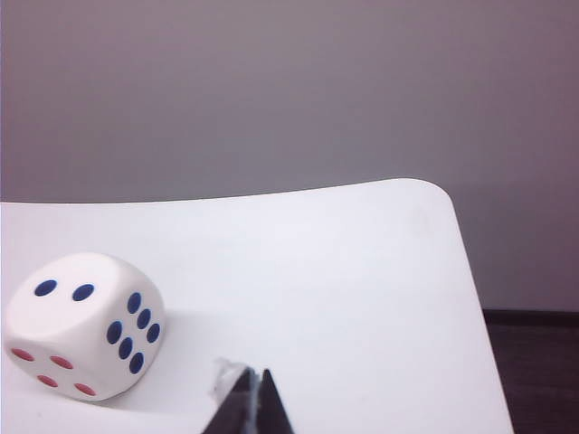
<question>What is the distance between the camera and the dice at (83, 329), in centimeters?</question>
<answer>It's 27.0 cm away.</answer>
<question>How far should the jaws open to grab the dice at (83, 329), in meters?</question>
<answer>About 0.111 m, judging by the image.</answer>
